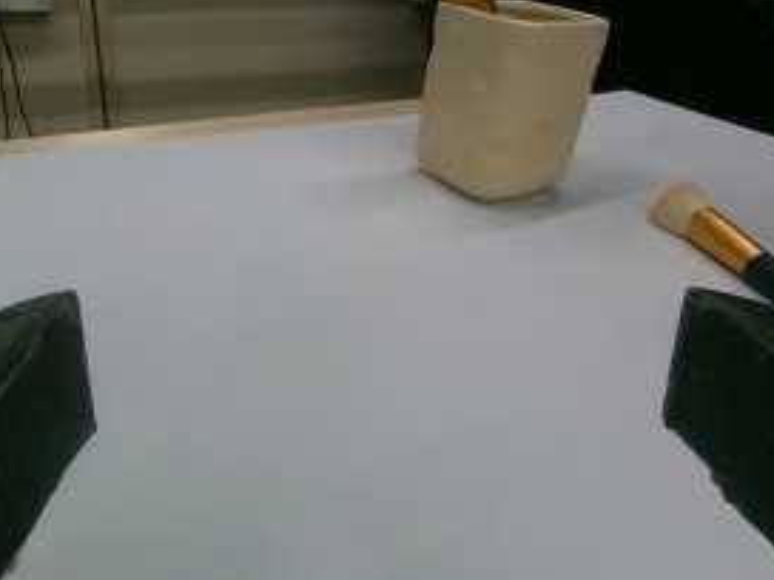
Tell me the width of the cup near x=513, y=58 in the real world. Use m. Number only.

0.096

